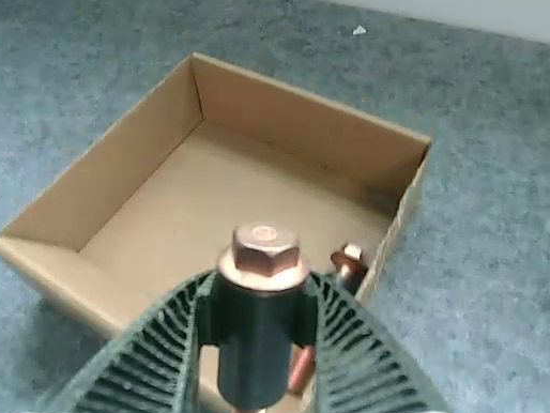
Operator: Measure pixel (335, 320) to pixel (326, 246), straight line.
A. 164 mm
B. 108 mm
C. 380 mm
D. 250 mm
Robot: A
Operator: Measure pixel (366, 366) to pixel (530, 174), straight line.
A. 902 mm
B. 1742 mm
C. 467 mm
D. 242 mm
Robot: D
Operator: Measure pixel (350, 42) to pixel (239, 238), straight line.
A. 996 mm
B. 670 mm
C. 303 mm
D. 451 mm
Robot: C
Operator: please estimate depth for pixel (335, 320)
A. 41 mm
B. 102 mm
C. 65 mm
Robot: B
